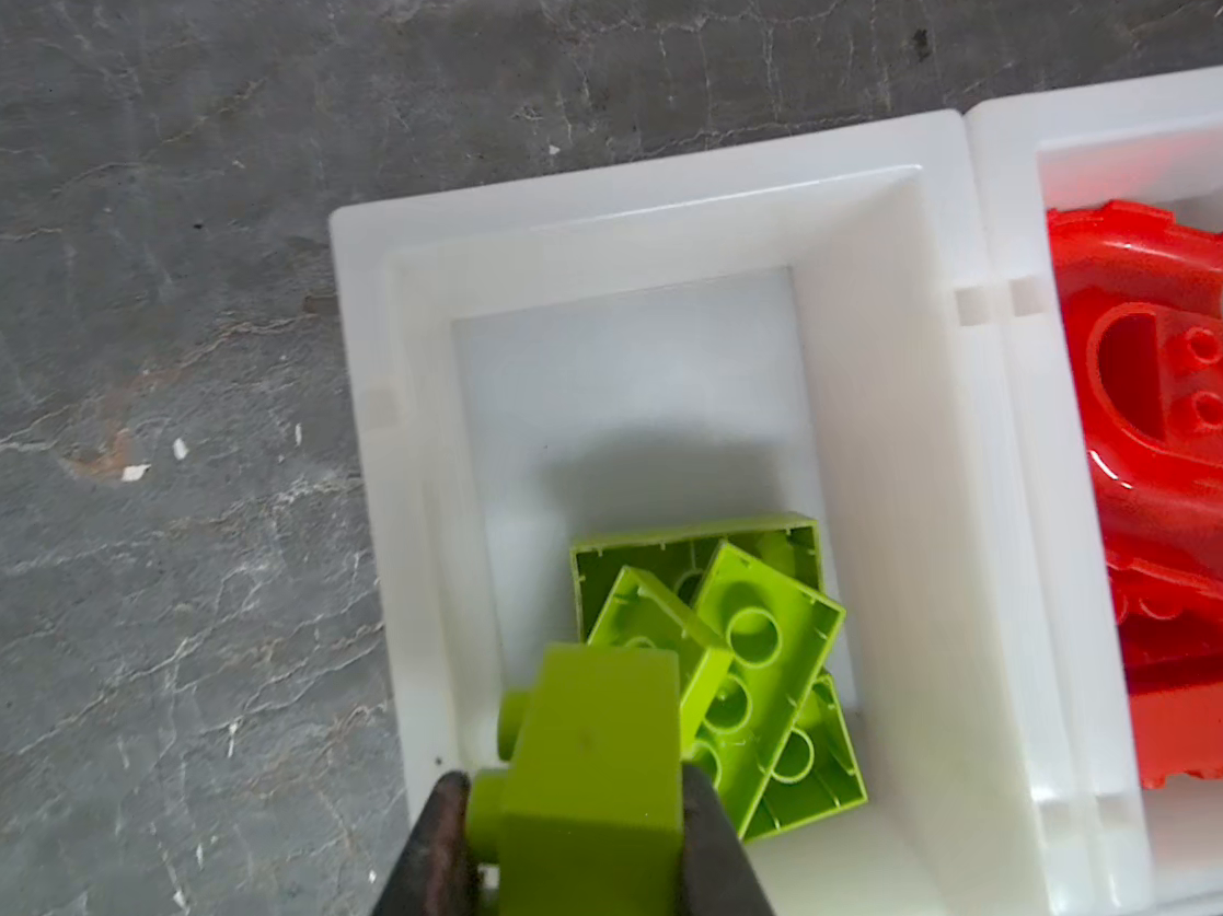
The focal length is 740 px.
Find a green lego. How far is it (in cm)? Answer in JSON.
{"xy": [574, 822], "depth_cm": 7.0}
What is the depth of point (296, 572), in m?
0.21
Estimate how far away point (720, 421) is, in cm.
20.6
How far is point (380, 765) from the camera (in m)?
0.21
